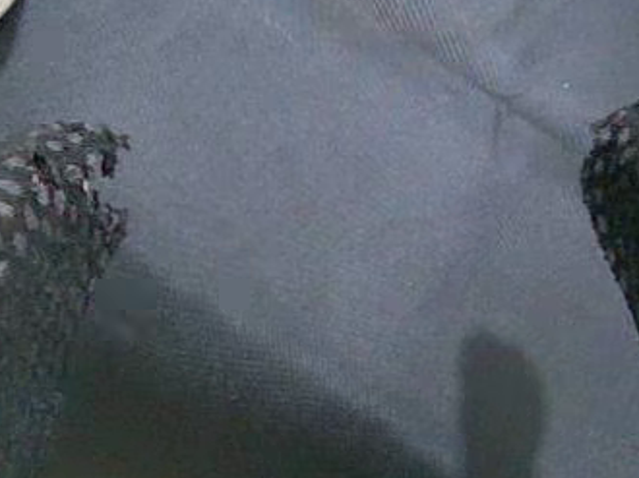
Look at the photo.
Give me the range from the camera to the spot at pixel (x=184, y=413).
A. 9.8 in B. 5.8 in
B
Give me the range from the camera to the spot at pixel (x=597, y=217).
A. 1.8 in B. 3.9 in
B
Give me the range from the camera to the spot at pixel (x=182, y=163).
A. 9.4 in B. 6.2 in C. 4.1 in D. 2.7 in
B
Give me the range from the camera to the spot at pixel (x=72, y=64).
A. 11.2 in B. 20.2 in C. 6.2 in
C
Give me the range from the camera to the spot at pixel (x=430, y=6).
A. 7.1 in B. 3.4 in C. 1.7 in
A
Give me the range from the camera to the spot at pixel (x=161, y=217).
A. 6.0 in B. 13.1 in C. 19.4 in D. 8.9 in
A
